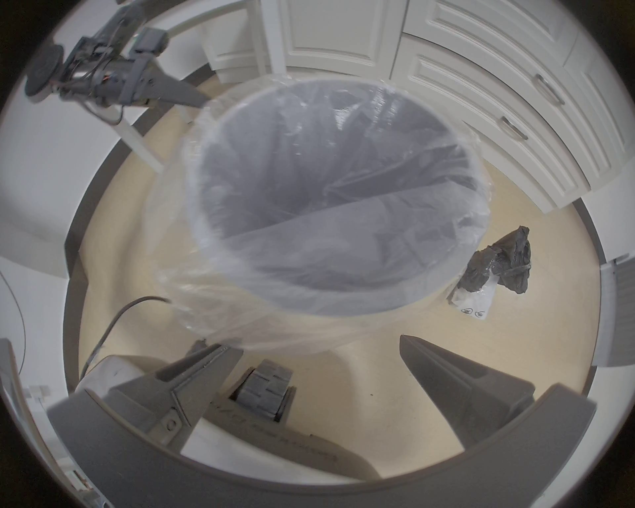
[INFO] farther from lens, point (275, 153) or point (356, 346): Point (356, 346)
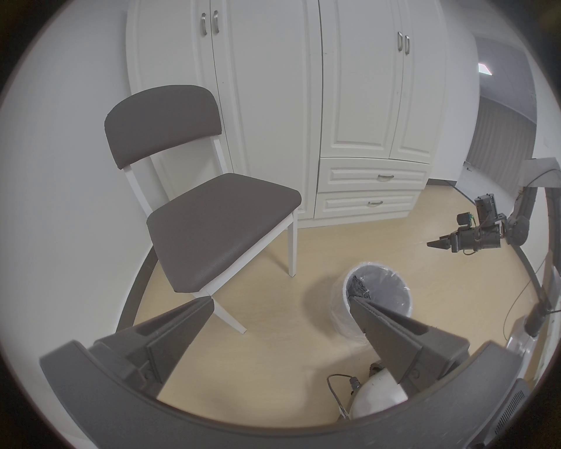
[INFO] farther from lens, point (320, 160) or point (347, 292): Point (320, 160)
